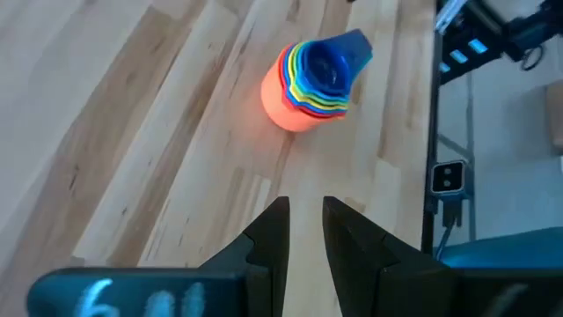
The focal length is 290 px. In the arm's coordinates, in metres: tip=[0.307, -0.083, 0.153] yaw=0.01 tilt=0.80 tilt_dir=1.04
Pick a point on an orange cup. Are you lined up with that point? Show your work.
Orange cup: at (288, 117)
Spot straight below the gripper: (207, 235)
Offset right in the picture ~ 0.060 m
Offset up in the picture ~ 0.111 m
Picture right, in the arm's axes = (cos(yaw), sin(yaw)) = (cos(0.01), sin(0.01)) = (1.000, 0.010)
Picture up, in the arm's axes = (-sin(yaw), cos(yaw)) = (-0.010, 1.000)
Move = offset right * picture right + offset up * picture up = 0.060 * (1.000, 0.010) + 0.111 * (-0.010, 1.000) = (0.059, 0.112) m
New position = tip + move = (0.307, -0.083) + (0.059, 0.112) = (0.366, 0.029) m
Length of the move = sqrt(0.059**2 + 0.112**2) = 0.127 m
Lined up (within 0.02 m)? 0.127 >= 0.02, so no
